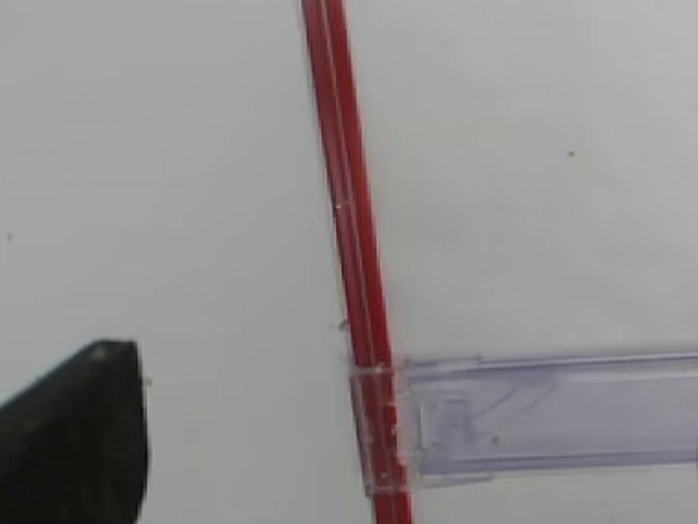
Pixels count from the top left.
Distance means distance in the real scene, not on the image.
Say how far the point at (x=287, y=140) is from the point at (x=294, y=61). Reply in plain English.

Close to 0.021 metres.

In this image, is the point at (x=287, y=140) over 0.1 metres away from the camera?

Yes

Can you tell me which is farther away, the point at (x=357, y=111) or the point at (x=355, y=427)? Reply in plain English.

The point at (x=355, y=427), by depth.

Distance of the point at (x=294, y=61) from the lens? Reply in plain English.

Maybe 0.228 metres.

How far off is the point at (x=226, y=258) from the point at (x=482, y=210)? Reply in plain English.

About 0.072 metres.

Find the distance between the point at (x=482, y=210) and the camera. Reply in plain English.

Depth: 0.235 metres.

Estimate the camera's range to the point at (x=329, y=6). Reply in plain English.

It's 0.221 metres away.

